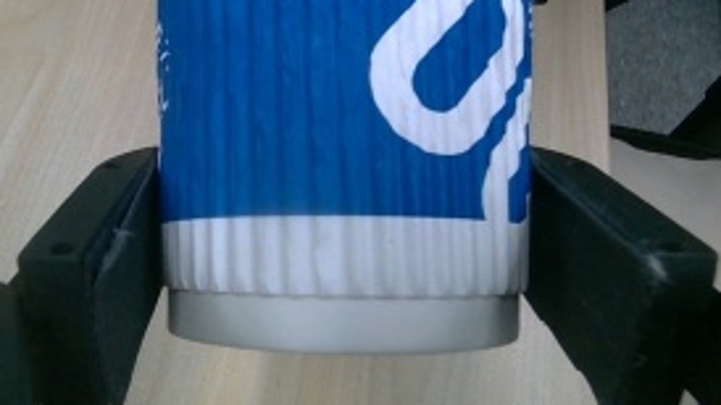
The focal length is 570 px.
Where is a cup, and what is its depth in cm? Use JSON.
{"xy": [346, 72], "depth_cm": 7.4}
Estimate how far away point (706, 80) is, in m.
1.051
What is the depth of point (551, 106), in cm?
24.0
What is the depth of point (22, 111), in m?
0.214
